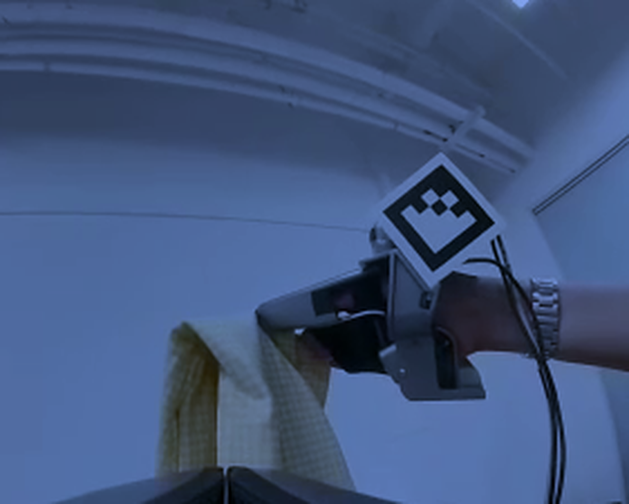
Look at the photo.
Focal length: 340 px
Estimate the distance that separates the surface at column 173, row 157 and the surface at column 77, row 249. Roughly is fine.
0.7 m
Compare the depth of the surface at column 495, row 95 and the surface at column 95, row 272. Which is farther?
The surface at column 495, row 95
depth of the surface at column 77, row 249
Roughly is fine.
1.1 m
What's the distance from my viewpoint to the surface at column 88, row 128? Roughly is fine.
1.5 m
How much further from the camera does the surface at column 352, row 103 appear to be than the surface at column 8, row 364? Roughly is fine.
1.1 m
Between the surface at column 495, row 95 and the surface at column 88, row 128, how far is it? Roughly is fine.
3.2 m
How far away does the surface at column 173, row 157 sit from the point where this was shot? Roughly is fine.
1.6 m
